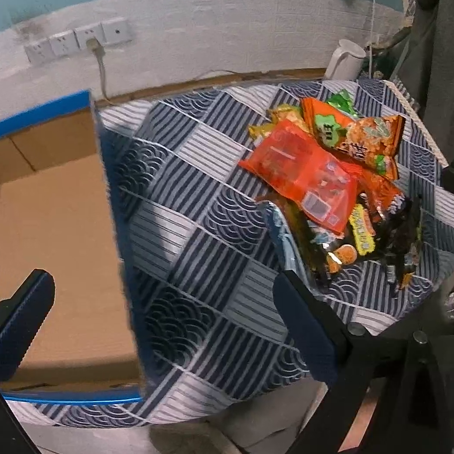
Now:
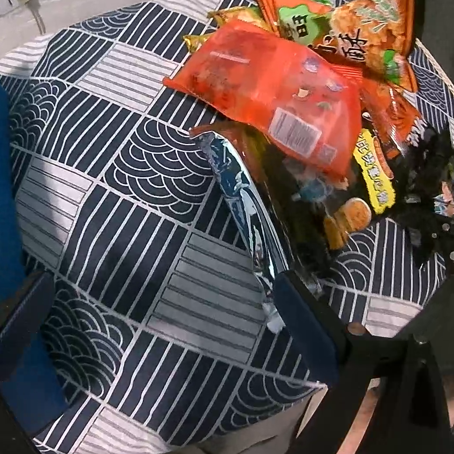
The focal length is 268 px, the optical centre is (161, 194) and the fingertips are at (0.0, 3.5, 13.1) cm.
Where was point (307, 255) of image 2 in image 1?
[318, 277]
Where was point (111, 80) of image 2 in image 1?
[200, 153]
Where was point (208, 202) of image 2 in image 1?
[262, 243]
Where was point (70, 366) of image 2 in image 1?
[163, 346]
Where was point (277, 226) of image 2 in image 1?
[303, 260]
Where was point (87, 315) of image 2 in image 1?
[186, 308]
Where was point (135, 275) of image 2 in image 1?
[219, 284]
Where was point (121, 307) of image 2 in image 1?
[210, 302]
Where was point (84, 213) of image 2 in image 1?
[189, 244]
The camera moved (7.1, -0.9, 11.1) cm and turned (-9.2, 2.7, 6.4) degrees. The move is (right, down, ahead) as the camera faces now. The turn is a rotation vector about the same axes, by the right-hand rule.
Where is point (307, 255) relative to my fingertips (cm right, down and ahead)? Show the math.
In image 1: (318, 277)
Lens distortion: too large to triangulate
Depth by eye ≈ 15.3 cm
Right of the camera ≈ 9.5 cm
Down from the camera ≈ 4.0 cm
From the fingertips = (right, down, depth) − fingertips = (9.5, 4.0, 15.3) − (0.0, 3.5, 13.1) = (9.5, 0.5, 2.2) cm
If I closed now, would that point be between the fingertips? no
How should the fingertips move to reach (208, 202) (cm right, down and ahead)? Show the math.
In image 1: (262, 243)
Lens distortion: too large to triangulate
Depth by eye ≈ 18.8 cm
Right of the camera = (x − centre x) × depth ÷ focal length = (208 − 161) × 18.8 ÷ 268 = 3.3 cm
Down from the camera = (y − centre y) × depth ÷ focal length = (202 − 194) × 18.8 ÷ 268 = 0.6 cm
From the fingertips = (right, down, depth) − fingertips = (3.3, 0.6, 18.8) − (0.0, 3.5, 13.1) = (3.3, -2.9, 5.7) cm
If I closed now, would that point be between the fingertips? no
